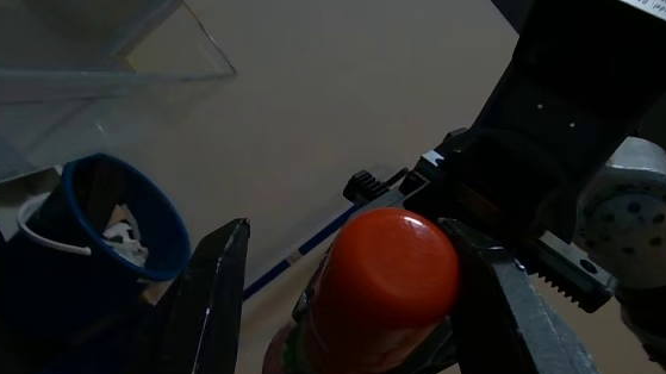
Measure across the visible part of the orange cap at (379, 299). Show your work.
Physical size ≈ 2.3 cm
Edges: (321, 276), (436, 323)
Apparent size = √((436 − 321)² + (323 − 276)²) = 124 px
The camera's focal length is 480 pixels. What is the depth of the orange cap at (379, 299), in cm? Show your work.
Distance from the camera = focal length × physical size / apparent size = 480 × 2.3 / 124 = 8.9 cm
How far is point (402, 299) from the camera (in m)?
0.085
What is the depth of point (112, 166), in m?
0.909
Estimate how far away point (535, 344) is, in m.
0.067
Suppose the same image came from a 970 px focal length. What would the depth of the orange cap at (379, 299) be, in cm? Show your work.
Distance from the camera = focal length × physical size / apparent size = 970 × 2.3 / 124 = 18.0 cm
